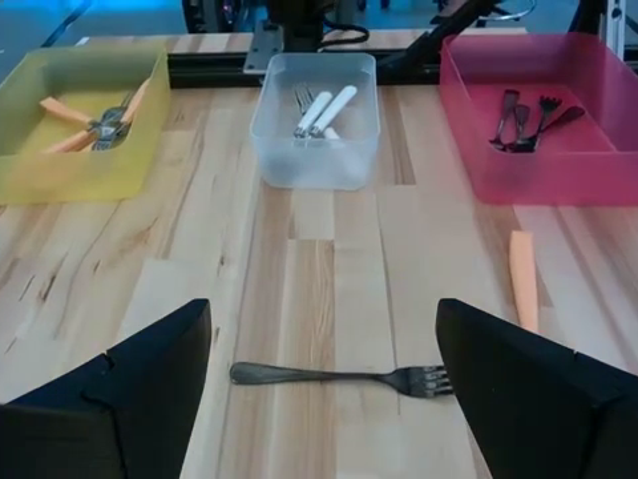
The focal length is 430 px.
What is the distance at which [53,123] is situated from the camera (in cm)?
54.0

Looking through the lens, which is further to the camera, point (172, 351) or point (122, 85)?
point (122, 85)

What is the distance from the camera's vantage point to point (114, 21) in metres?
2.872

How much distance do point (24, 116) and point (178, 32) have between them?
8.436 feet

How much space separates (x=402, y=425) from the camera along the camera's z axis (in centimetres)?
29.5

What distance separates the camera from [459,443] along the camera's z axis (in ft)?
0.943

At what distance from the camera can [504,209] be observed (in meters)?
0.440

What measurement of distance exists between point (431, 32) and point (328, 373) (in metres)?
0.471

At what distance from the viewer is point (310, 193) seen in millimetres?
455

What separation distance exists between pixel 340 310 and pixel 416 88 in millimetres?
379

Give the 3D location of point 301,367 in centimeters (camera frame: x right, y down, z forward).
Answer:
(-1.4, 9.6, 32.1)

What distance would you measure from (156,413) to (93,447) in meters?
0.019

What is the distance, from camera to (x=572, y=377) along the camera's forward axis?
6.9cm

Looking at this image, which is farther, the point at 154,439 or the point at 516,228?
the point at 516,228

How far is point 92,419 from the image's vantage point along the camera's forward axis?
0.170ft

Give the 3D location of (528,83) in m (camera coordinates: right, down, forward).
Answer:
(0.278, -0.209, 0.597)

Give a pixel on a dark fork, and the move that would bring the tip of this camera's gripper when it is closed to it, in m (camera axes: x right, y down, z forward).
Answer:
(335, 377), offset (0.010, 0.080, 0.206)

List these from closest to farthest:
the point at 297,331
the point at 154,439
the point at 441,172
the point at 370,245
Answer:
the point at 154,439 → the point at 297,331 → the point at 370,245 → the point at 441,172
